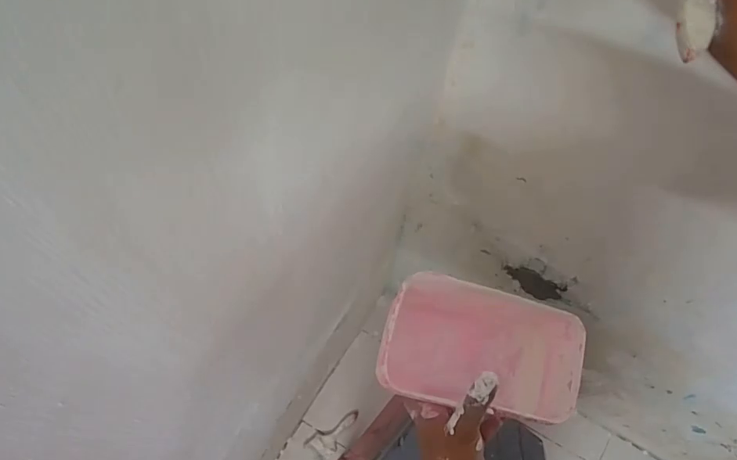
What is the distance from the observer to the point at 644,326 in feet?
2.416

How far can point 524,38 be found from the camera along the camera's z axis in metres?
0.475

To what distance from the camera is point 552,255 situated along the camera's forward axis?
0.752 metres

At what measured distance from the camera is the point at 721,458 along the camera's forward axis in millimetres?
931

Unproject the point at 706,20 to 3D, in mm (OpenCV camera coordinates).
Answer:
(185, -126, 204)

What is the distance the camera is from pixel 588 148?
1.765 feet

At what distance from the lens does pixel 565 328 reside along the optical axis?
0.442 meters

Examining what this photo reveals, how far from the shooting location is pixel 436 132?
2.261ft

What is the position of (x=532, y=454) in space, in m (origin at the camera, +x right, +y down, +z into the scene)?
(0.298, 0.410, 0.780)

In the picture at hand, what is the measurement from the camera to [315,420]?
3.917ft

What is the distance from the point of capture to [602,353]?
2.988 ft
